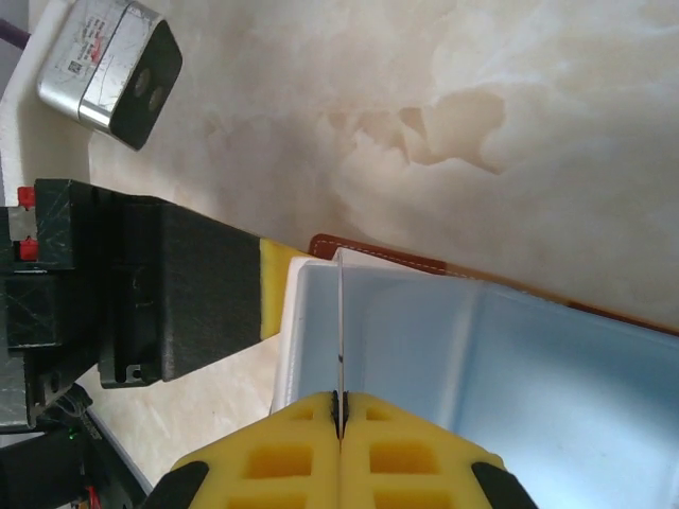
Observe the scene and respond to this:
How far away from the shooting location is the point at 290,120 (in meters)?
0.20

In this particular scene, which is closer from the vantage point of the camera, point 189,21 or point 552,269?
point 552,269

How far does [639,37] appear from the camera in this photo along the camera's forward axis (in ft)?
0.37

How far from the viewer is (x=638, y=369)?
112mm

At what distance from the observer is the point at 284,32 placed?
0.20 m

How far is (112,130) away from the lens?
0.454 ft

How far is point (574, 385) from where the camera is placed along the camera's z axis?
122 mm

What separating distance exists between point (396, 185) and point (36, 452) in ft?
1.22

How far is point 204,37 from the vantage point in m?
0.24

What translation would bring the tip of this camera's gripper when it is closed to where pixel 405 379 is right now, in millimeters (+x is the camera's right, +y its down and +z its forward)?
(21, 5, 46)

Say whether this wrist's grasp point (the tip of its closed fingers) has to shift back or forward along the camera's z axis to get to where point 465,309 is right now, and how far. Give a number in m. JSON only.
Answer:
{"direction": "forward", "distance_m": 0.050}

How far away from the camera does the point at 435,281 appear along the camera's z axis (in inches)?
5.70

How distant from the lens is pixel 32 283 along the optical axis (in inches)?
4.16

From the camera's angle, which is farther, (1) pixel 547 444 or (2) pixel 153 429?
(2) pixel 153 429

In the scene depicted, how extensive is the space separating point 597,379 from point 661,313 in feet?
0.08

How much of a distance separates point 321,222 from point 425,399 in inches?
3.43

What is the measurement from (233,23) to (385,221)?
0.475 ft

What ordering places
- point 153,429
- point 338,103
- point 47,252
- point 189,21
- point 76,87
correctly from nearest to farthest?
point 47,252
point 76,87
point 338,103
point 189,21
point 153,429

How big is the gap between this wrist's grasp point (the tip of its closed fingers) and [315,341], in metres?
0.04

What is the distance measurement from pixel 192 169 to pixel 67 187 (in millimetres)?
149

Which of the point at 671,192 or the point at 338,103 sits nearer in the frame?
the point at 671,192

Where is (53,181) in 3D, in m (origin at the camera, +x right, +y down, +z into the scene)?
(-0.075, -0.020, 0.108)

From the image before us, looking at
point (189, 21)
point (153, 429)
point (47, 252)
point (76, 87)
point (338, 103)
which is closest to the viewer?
point (47, 252)

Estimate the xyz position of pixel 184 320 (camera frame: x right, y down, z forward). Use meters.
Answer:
(-0.051, 0.020, 0.137)

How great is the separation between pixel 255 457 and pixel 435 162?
0.388 feet

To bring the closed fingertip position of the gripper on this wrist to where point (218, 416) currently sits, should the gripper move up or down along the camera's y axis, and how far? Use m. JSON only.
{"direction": "down", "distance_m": 0.058}

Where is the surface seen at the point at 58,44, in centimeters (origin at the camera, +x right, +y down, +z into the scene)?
(-8.9, -6.8, 13.0)
